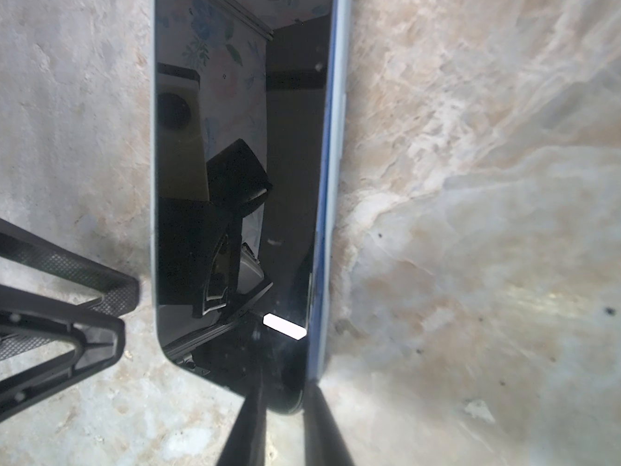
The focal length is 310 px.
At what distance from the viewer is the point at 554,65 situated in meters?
0.087

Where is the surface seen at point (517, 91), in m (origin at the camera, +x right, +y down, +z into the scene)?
(0.056, -0.036, 0.090)

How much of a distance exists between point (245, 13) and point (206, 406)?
15.3 centimetres

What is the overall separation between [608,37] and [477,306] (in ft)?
0.237

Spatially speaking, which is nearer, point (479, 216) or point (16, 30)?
point (479, 216)

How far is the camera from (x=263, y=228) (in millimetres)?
116

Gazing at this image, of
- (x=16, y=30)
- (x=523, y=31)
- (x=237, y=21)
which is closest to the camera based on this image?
(x=523, y=31)

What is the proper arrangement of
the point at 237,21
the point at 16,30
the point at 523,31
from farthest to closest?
the point at 16,30, the point at 237,21, the point at 523,31

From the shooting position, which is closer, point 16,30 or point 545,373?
point 545,373

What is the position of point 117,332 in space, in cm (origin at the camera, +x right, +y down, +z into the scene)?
(-7.0, 3.4, 10.8)

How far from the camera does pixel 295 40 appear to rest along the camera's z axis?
0.105 m

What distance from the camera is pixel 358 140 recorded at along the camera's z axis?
10.4cm

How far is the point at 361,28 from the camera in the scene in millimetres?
98

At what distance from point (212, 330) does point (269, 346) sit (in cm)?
2.4

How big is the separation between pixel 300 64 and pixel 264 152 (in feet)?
0.100

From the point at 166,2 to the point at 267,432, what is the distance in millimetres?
161

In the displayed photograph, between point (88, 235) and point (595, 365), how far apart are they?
20.1 cm

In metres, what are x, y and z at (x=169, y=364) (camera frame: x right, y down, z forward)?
(-0.068, 0.059, 0.145)

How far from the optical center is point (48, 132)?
0.485ft

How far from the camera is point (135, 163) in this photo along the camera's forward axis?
0.438ft

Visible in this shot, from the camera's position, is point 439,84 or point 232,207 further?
point 232,207

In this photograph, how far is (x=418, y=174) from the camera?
100mm

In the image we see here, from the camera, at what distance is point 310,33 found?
4.05 inches
